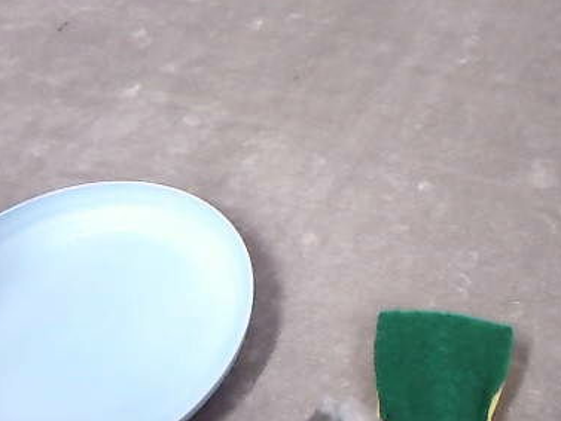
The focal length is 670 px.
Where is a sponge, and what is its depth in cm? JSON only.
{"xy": [442, 363], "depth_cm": 31.5}
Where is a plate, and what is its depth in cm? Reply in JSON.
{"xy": [79, 323], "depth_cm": 38.1}
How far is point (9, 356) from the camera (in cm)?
36.9
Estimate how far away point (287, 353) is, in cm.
36.7
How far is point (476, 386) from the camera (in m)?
0.311
